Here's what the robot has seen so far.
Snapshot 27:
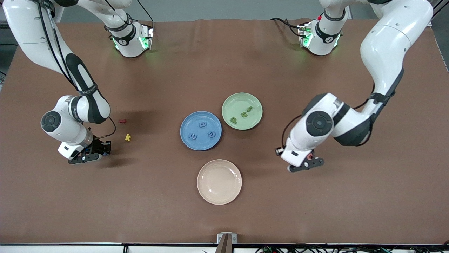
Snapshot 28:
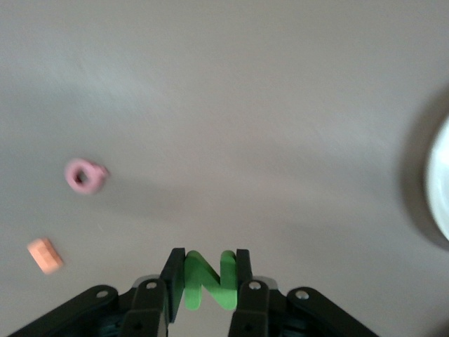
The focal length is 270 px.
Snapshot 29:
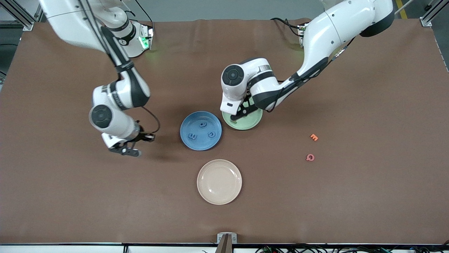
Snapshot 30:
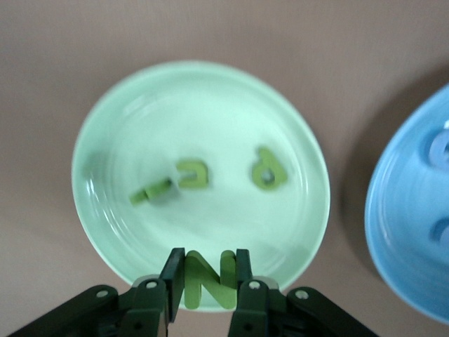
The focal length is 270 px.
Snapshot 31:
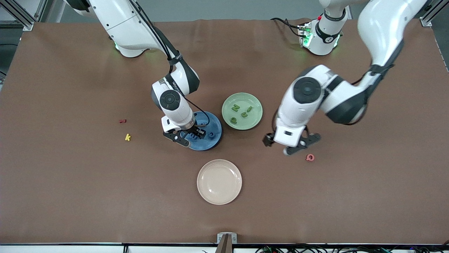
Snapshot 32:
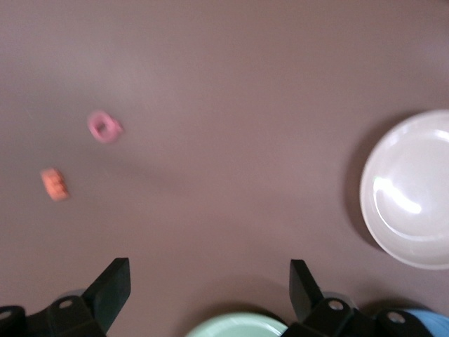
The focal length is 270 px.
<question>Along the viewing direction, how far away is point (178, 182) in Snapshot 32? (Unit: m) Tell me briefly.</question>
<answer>Somewhere near 0.364 m.</answer>
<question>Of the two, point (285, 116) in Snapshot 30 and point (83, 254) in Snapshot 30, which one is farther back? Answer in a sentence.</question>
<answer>Point (83, 254) in Snapshot 30 is the more distant one.</answer>
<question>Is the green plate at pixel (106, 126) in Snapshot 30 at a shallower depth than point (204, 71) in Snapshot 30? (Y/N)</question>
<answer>N</answer>
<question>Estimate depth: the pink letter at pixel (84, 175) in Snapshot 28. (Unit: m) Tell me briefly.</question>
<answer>Around 0.283 m.</answer>
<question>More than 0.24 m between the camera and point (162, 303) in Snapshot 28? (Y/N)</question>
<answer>N</answer>
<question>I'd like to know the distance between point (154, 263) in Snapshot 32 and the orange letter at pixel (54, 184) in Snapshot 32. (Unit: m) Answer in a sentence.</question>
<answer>I get 0.171 m.</answer>
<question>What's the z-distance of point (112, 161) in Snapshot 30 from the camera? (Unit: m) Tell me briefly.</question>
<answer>Depth: 0.226 m.</answer>
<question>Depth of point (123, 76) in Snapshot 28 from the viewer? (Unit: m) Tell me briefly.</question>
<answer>About 0.265 m from the camera.</answer>
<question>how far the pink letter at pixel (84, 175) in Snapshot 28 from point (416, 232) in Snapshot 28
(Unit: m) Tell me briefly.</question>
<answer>About 0.355 m, straight-line.</answer>
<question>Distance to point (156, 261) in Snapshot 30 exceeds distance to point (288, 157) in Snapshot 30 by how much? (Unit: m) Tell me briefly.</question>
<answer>0.042 m more distance.</answer>
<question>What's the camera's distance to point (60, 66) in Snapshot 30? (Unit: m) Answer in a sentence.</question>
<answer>Its depth is about 0.219 m.</answer>
